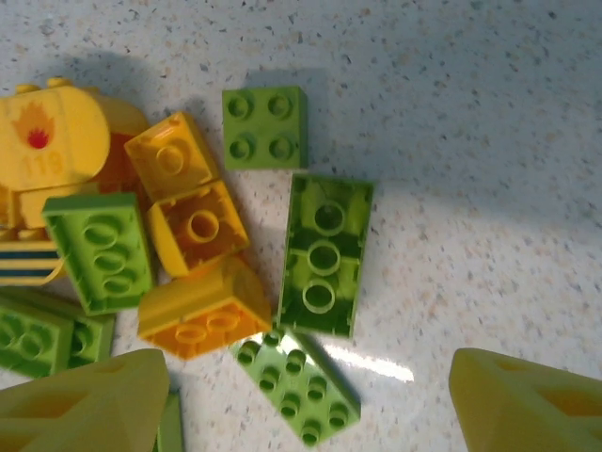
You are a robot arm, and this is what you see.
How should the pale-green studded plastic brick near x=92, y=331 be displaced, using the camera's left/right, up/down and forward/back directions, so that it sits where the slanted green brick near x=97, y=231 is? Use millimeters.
right 22 mm; up 51 mm; back 35 mm
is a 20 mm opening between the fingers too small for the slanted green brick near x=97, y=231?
yes
